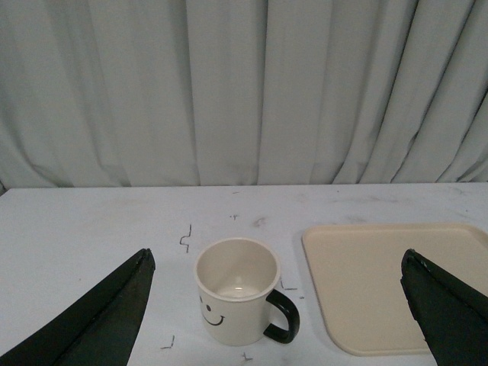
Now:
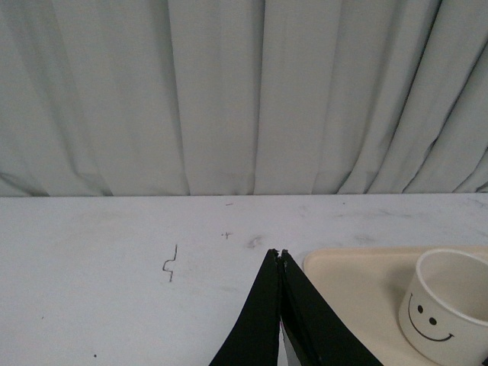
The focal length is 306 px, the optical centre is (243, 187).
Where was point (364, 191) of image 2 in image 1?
[357, 181]
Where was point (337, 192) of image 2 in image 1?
[332, 182]
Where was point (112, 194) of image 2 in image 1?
[130, 184]
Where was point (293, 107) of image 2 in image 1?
[291, 104]
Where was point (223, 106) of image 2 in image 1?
[231, 103]
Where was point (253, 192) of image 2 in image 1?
[257, 182]
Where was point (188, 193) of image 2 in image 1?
[199, 183]
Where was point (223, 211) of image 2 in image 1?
[231, 198]
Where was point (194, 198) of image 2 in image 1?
[204, 188]
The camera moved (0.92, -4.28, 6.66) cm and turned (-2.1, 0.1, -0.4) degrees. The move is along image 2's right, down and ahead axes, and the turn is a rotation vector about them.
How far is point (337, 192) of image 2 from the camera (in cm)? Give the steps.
In image 1: (332, 182)
Lens distortion: small
Corrected for the turn = (332, 182) rotated by (2.1, -0.1, 0.4) degrees = (332, 171)
Disparity in y = 171 - 192 = -21 px
Pixels from centre = 171 - 187 = -16 px
Depth = (focal length * move down - pixels from centre * move ahead) / disparity = (306 * (-4.28) - (-16) * 6.66) / (-21) = (-1309.68 - (-106.56)) / (-21) = -1203.12 / (-21) = 57.3 cm
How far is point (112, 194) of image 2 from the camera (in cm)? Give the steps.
In image 1: (130, 184)
Lens distortion: small
Corrected for the turn = (130, 184) rotated by (2.1, -0.1, 0.4) degrees = (129, 172)
Disparity in y = 172 - 194 = -22 px
Pixels from centre = 172 - 187 = -15 px
Depth = (focal length * move down - pixels from centre * move ahead) / disparity = (306 * (-4.28) - (-15) * 6.66) / (-22) = (-1309.68 - (-99.9)) / (-22) = -1209.78 / (-22) = 55.0 cm
